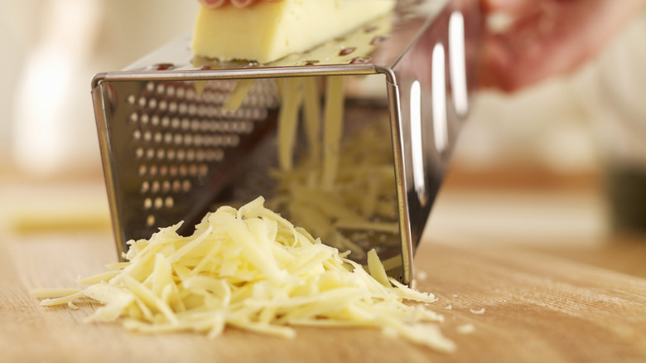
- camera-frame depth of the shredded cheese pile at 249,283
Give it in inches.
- about 13in
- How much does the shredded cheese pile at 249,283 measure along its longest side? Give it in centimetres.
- about 13cm
